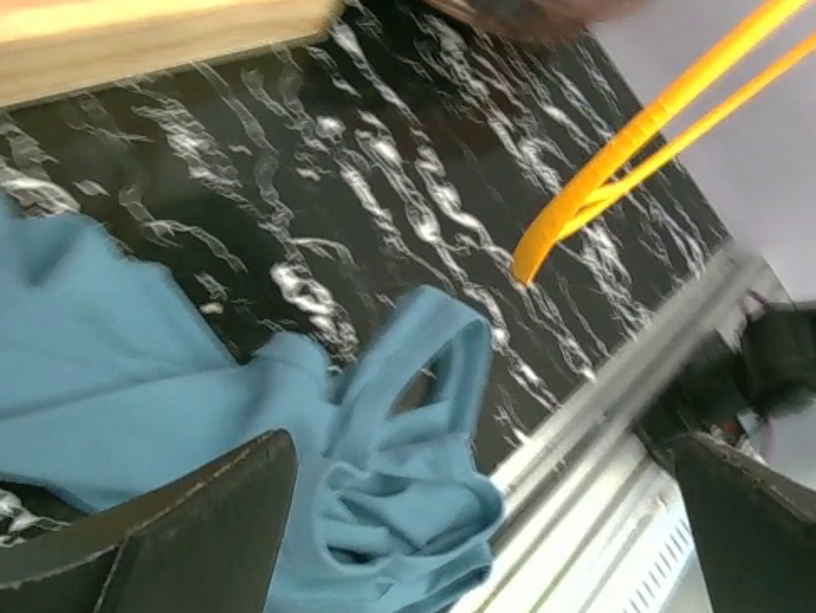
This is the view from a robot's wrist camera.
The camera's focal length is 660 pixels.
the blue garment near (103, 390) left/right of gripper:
left
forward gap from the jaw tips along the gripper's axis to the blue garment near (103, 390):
107 mm
